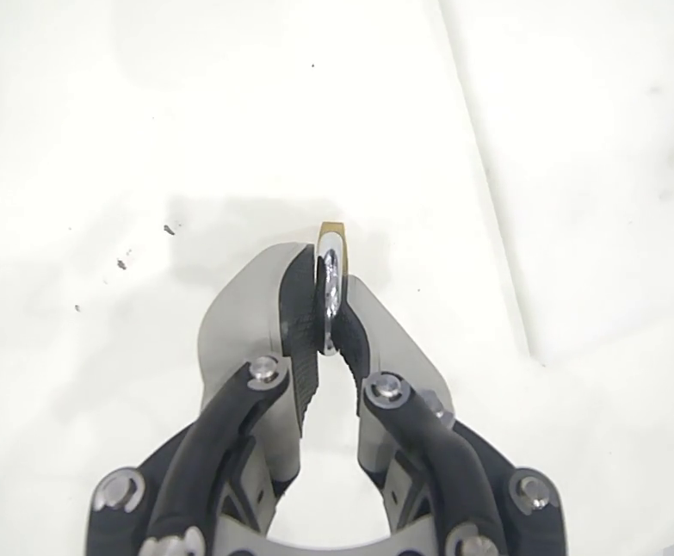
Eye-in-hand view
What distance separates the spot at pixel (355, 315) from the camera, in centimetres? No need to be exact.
11
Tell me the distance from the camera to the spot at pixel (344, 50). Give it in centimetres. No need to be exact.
16
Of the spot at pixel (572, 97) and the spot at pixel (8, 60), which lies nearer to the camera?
spot at pixel (8, 60)
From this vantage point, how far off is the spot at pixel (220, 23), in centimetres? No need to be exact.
16
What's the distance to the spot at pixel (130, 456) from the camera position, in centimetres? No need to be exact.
18
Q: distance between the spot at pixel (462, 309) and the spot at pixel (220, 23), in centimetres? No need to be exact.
16
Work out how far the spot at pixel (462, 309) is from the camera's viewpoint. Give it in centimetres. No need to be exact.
19
